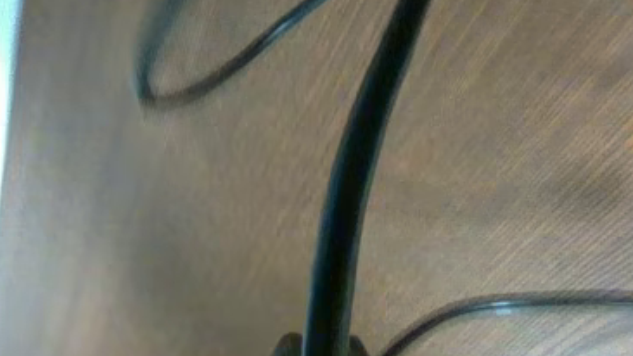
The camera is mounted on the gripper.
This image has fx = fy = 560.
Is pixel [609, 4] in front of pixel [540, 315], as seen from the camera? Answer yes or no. Yes.
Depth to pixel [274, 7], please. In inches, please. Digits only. 12
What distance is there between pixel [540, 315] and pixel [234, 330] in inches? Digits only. 9
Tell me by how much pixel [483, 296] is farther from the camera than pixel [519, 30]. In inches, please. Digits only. 2
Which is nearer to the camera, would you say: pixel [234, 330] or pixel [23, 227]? pixel [234, 330]
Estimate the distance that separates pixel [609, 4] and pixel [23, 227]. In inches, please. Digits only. 19
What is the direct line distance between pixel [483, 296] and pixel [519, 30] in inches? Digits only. 6
